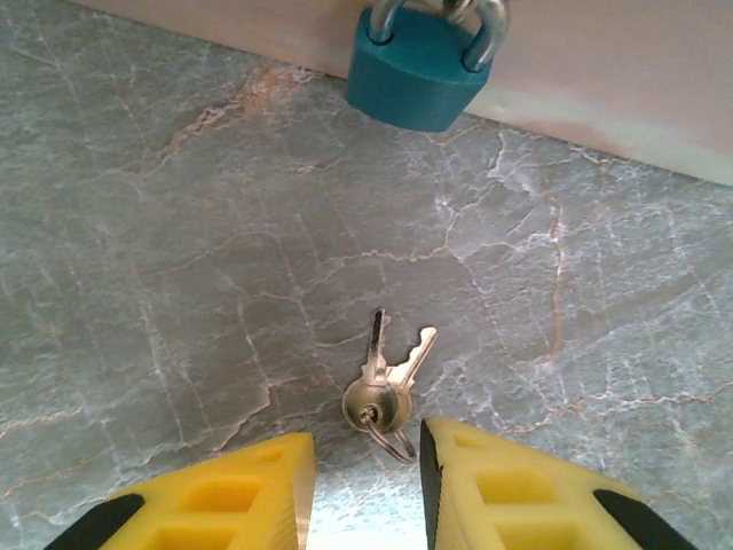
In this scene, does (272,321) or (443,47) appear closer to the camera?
(443,47)

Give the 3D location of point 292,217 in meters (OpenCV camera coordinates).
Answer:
(-0.017, -0.014, 0.111)

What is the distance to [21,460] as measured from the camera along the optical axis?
0.099m

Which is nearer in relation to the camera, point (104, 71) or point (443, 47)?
point (443, 47)

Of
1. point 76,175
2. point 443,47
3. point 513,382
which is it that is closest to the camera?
point 443,47

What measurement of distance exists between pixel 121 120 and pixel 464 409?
0.362ft

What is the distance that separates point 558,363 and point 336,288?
66 mm

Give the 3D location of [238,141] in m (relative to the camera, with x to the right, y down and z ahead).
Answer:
(-0.029, -0.032, 0.108)

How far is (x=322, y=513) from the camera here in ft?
0.366

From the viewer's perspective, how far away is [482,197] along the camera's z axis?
120 mm

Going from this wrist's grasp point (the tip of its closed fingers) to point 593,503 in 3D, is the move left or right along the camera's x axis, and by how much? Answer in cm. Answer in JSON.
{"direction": "right", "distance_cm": 3.0}

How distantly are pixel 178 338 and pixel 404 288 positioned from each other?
0.056 metres

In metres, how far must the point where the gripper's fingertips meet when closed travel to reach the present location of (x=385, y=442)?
0.023

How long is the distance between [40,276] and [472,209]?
10.5 centimetres

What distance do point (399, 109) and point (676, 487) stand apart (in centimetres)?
13.5

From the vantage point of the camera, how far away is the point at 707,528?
13.4cm

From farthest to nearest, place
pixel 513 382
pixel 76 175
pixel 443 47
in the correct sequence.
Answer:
pixel 513 382
pixel 76 175
pixel 443 47

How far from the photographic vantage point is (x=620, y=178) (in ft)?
0.423

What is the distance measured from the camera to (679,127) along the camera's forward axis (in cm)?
10.5

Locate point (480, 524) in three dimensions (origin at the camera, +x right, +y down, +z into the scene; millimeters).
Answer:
(15, 31, 57)

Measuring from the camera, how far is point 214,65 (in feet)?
0.352

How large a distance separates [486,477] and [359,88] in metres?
0.075

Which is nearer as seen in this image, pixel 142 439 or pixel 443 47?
pixel 443 47

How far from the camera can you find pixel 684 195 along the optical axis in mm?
133

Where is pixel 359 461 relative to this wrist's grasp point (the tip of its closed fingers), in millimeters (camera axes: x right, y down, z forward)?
(-2, 12, 20)

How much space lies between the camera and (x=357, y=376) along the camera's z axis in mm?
113

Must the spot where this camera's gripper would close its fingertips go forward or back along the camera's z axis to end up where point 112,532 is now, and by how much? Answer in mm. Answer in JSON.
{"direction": "back", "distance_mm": 36}
